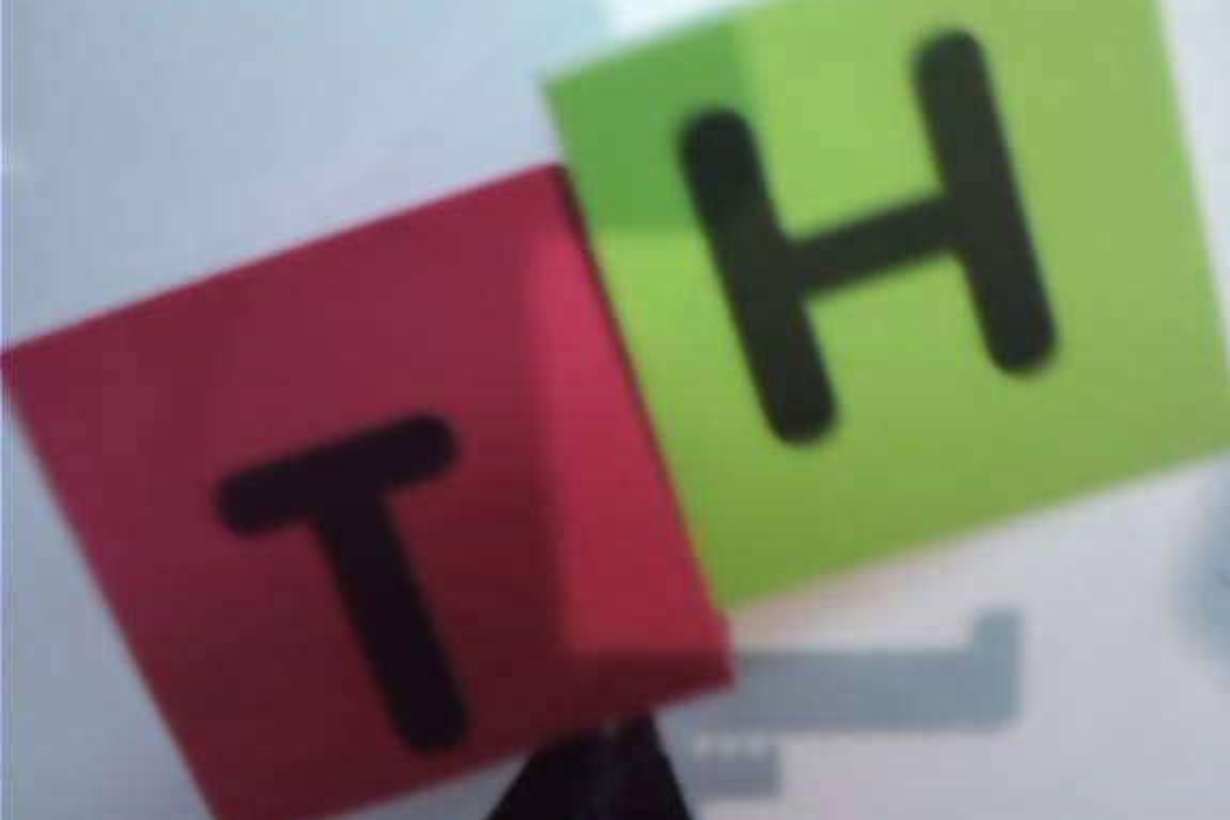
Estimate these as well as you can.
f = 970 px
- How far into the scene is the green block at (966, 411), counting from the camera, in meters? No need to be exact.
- 0.09 m.
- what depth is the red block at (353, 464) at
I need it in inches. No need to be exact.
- 3 in.
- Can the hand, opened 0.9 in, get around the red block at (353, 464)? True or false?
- False.
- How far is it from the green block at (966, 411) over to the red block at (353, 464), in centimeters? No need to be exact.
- 5 cm.
